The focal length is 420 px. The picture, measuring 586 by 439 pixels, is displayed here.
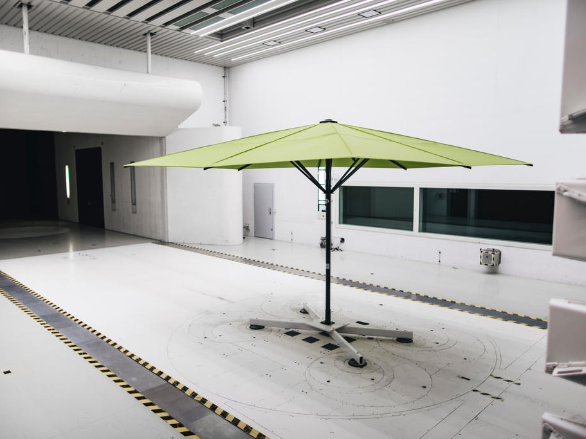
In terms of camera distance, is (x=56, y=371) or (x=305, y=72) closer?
(x=56, y=371)

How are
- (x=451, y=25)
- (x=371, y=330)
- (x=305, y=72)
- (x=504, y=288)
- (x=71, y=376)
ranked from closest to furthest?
(x=71, y=376), (x=371, y=330), (x=504, y=288), (x=451, y=25), (x=305, y=72)

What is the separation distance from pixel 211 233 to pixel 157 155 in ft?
9.62

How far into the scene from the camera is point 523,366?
193 inches

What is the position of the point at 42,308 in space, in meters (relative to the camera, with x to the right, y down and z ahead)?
(-4.11, 1.46, 6.94)

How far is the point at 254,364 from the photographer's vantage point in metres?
4.94

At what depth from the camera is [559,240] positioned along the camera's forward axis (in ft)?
7.26

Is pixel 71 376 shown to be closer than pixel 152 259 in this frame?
Yes

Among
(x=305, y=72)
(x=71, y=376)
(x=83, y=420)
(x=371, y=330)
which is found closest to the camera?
(x=83, y=420)

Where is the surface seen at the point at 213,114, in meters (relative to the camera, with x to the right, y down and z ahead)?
(-2.86, -3.78, 15.17)

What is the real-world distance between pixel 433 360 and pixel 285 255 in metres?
6.70

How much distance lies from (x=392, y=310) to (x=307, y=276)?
267 cm

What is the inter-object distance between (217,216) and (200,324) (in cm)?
719

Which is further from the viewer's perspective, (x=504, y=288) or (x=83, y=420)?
(x=504, y=288)

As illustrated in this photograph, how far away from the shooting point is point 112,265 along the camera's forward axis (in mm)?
10138

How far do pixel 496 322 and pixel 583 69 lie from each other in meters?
5.10

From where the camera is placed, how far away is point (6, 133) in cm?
2184

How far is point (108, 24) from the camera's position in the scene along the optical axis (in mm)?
10732

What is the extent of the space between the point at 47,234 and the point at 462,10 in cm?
1470

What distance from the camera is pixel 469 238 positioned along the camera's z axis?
379 inches

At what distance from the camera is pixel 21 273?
9.29 m

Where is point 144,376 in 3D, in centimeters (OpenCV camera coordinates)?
(-163, 172, 465)

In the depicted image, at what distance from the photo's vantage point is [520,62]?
865cm
